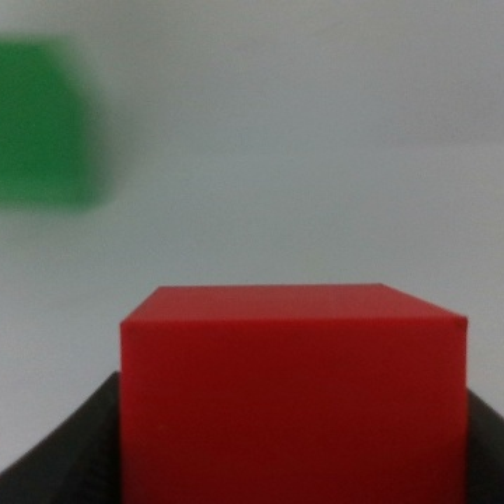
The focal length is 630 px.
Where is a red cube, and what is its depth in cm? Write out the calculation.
Pixel: (293, 382)
Edges: (121, 394), (465, 394)
Apparent size = 465 - 121 = 344 px
Real size ≈ 5.0 cm
Depth = focal length × real size / apparent size = 630 × 5.0 / 344 = 9.2 cm
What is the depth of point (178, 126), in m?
0.258
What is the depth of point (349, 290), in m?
0.162
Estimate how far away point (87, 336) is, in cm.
24.5
